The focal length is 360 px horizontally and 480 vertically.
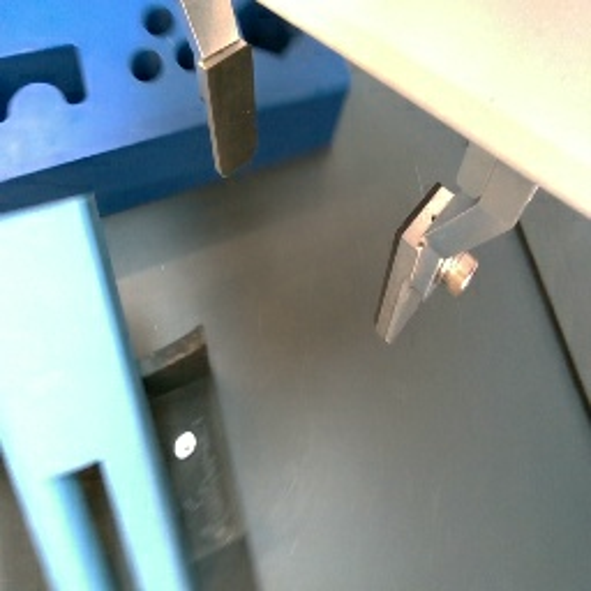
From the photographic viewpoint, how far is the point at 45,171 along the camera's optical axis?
18.7cm

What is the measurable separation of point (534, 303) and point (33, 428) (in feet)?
1.047

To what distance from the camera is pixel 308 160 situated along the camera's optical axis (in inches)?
10.67

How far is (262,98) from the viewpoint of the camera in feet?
0.712

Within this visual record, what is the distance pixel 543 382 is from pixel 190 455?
0.249m

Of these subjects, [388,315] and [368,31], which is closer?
[368,31]

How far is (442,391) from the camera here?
24.6 centimetres

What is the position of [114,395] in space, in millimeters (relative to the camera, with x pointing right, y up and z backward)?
(-68, -29, -140)

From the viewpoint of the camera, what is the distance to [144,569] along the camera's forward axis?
6.17 inches

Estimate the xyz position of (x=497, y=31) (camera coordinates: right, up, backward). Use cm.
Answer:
(3.8, 3.6, -6.5)

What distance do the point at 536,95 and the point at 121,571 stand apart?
0.735 ft

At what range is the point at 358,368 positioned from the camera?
0.787 feet

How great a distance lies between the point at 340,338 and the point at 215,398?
86 mm

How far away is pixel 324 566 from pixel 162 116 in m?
0.215

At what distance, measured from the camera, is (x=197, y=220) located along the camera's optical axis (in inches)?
9.65

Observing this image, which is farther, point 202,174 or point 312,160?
point 312,160

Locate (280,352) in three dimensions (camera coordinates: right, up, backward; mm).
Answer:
(-5, -28, -234)

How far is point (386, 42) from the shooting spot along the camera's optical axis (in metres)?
0.075

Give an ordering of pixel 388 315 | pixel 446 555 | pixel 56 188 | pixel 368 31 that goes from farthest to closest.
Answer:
1. pixel 446 555
2. pixel 56 188
3. pixel 388 315
4. pixel 368 31

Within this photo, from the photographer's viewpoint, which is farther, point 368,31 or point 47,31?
point 47,31

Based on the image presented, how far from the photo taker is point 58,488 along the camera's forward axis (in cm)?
14.2

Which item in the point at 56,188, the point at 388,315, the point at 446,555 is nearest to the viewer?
the point at 388,315
